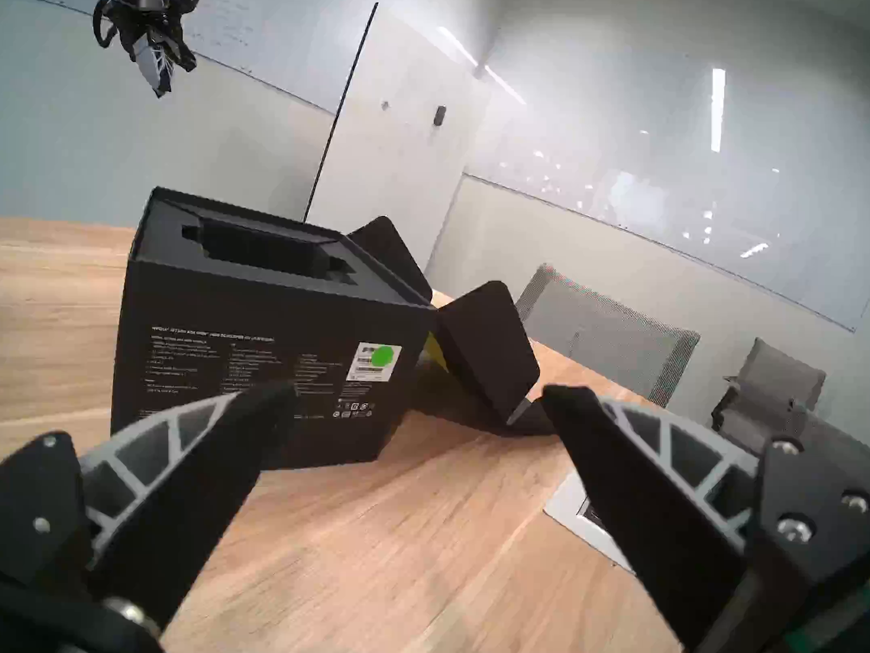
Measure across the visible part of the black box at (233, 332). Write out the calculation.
Actual span ≈ 20.8 cm
Edges: (121, 307), (413, 372)
Apparent span = √((413 − 121)² + (372 − 307)²) = 299 px
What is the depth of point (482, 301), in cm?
33.5
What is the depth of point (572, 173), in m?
2.619
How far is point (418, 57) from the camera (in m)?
2.234
